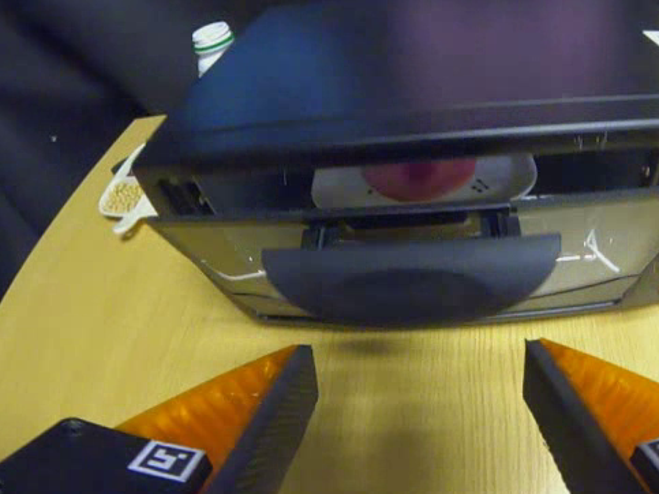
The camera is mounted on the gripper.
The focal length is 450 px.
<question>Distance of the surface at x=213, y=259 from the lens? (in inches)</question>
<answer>Estimated at 9.5 in.</answer>
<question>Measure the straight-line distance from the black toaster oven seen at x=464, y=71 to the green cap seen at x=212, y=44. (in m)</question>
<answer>0.255 m</answer>
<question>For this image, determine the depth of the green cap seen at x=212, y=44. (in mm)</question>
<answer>344 mm.</answer>
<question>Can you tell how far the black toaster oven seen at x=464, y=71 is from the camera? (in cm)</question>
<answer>Depth: 18.6 cm.</answer>
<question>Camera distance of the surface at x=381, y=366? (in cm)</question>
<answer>Estimated at 30.7 cm.</answer>
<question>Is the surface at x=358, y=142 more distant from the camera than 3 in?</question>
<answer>Yes</answer>
